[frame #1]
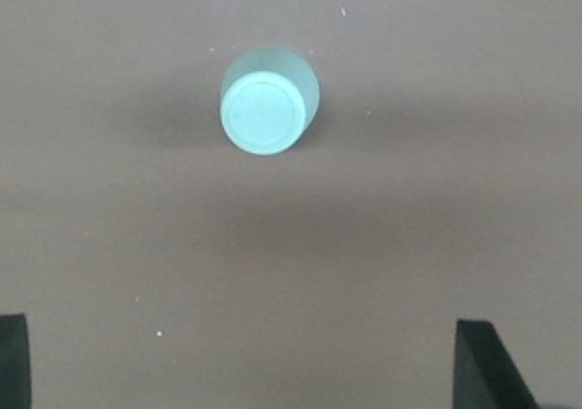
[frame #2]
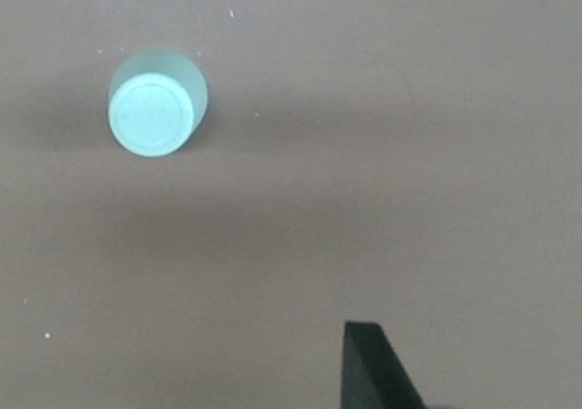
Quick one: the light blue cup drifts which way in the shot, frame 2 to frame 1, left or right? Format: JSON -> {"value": "right"}
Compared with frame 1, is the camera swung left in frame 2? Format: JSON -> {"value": "no"}
